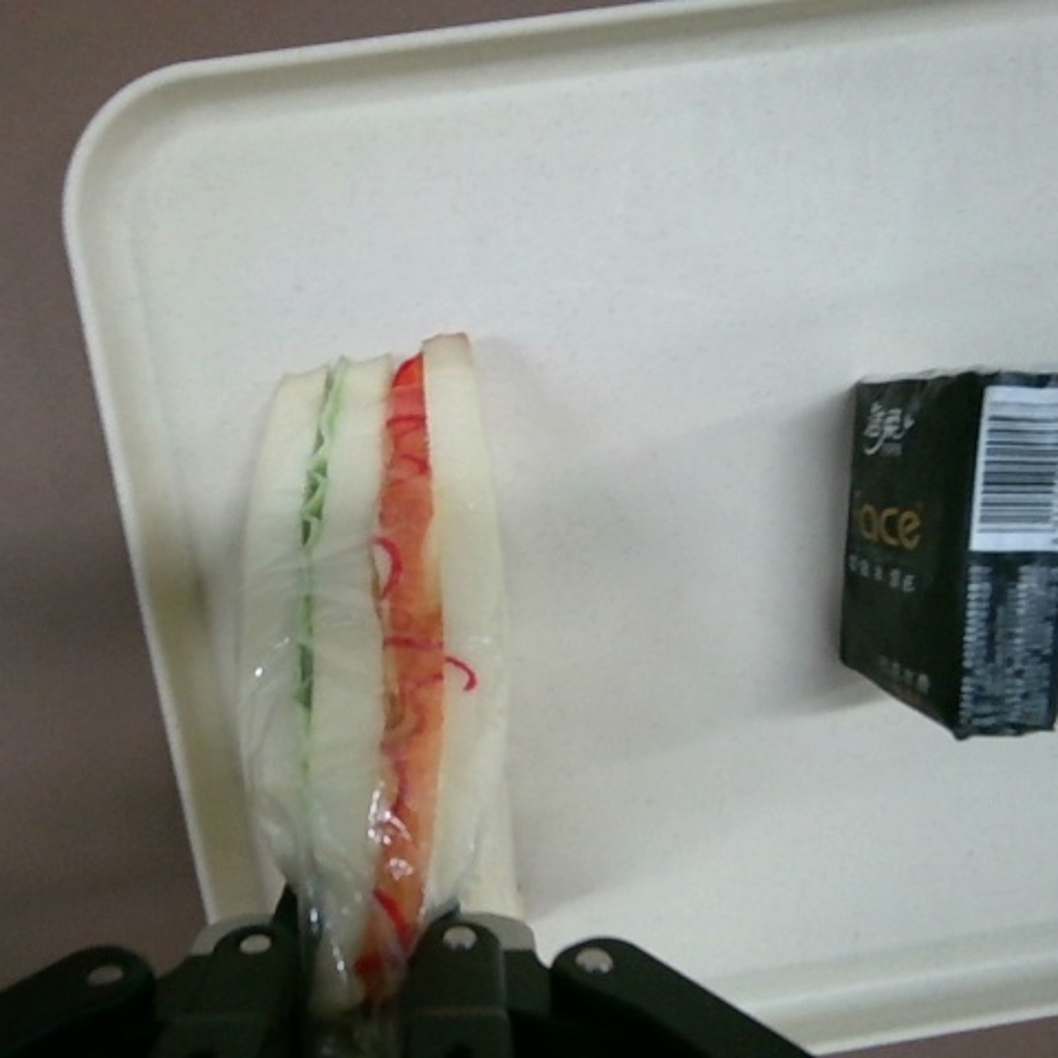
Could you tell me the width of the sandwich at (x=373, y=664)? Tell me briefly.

Measured across, the sandwich at (x=373, y=664) comes to 4.6 cm.

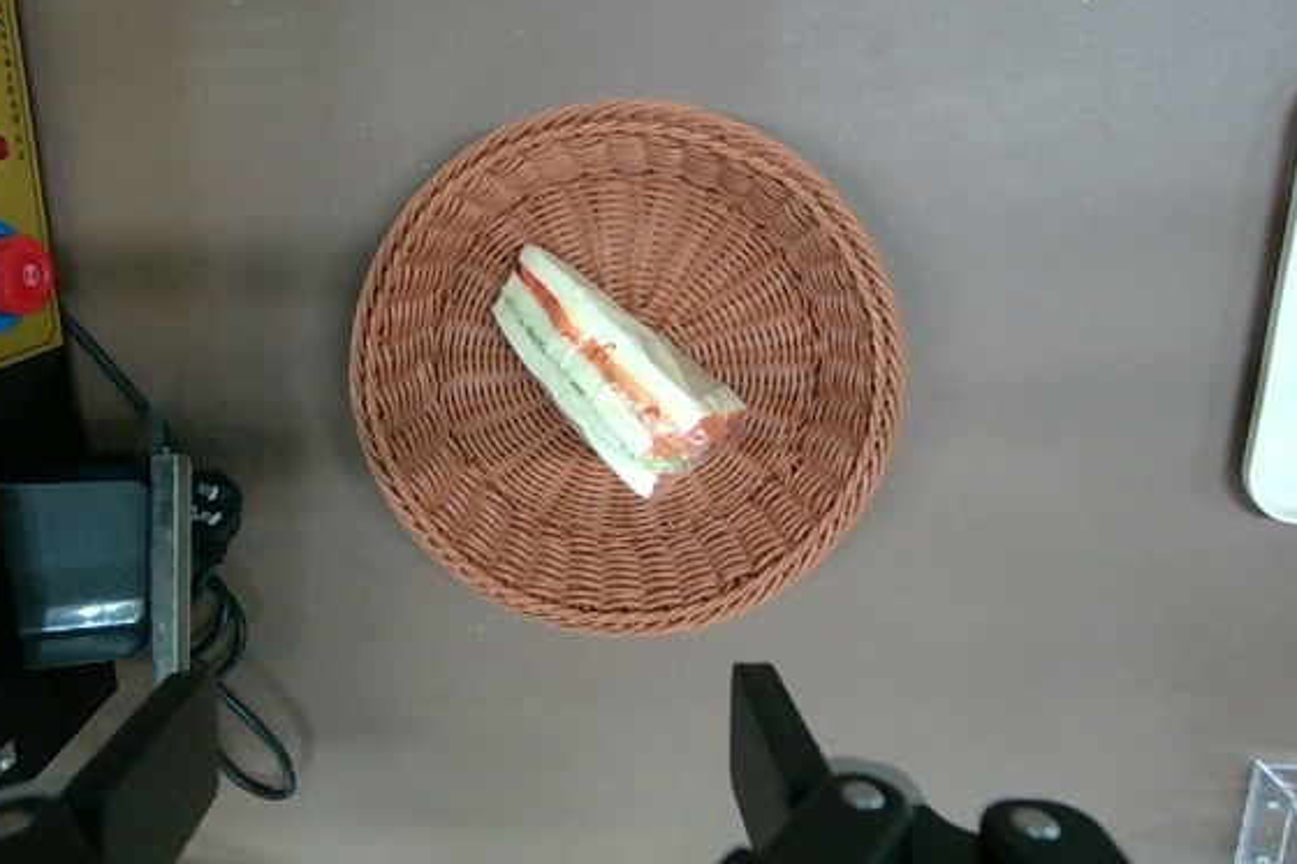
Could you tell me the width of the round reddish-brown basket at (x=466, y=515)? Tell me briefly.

Measured across, the round reddish-brown basket at (x=466, y=515) comes to 29.0 cm.

